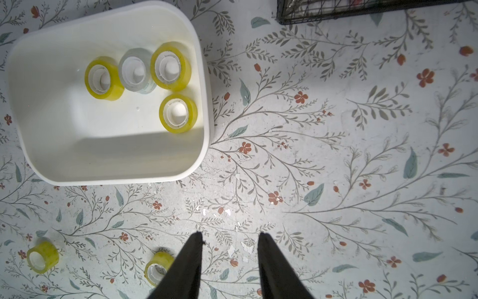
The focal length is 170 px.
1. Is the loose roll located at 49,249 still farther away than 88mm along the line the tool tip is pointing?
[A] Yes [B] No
[A] Yes
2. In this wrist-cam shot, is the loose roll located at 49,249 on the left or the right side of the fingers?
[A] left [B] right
[A] left
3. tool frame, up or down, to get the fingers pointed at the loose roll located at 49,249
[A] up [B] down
[B] down
